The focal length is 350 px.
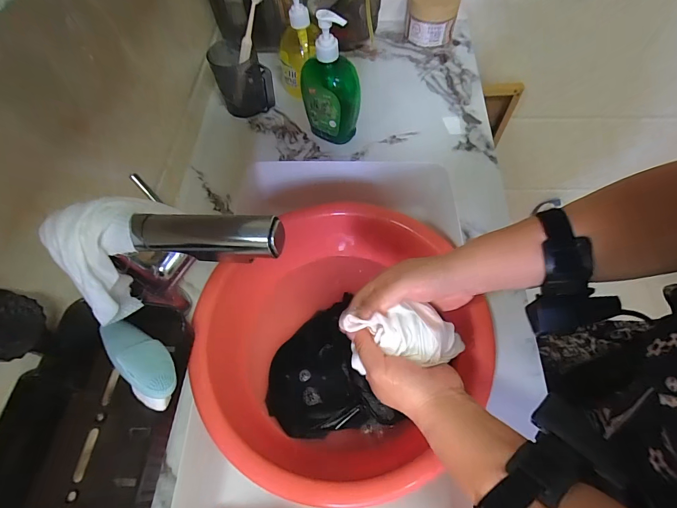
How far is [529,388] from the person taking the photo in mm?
399

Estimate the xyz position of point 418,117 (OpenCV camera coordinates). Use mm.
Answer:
(139, -237, 613)

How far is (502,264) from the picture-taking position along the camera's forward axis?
325mm

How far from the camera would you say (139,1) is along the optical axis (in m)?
0.551

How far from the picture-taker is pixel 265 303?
52.9 cm

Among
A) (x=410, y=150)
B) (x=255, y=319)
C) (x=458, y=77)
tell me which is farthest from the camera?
(x=458, y=77)

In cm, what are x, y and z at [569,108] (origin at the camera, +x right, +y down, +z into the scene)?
(57.8, -36.4, 88.0)

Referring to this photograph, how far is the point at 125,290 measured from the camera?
0.349 m

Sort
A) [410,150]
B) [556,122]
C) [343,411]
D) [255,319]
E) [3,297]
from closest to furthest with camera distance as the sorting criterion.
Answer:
[3,297], [343,411], [255,319], [410,150], [556,122]

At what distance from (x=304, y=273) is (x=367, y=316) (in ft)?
0.731

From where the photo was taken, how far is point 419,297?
1.134 feet

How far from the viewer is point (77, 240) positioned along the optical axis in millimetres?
269

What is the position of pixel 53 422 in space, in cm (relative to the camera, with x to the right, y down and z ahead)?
(-26.4, 15.6, 32.6)

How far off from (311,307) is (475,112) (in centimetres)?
43.3

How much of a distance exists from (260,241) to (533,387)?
0.349 metres

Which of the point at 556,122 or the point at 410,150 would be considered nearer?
the point at 410,150

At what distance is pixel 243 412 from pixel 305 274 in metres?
0.212

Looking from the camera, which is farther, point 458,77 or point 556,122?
point 556,122

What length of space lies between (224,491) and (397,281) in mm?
373

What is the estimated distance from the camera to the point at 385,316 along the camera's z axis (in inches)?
13.48

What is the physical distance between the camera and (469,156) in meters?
0.567

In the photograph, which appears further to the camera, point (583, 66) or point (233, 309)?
point (583, 66)

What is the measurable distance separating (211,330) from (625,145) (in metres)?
1.141
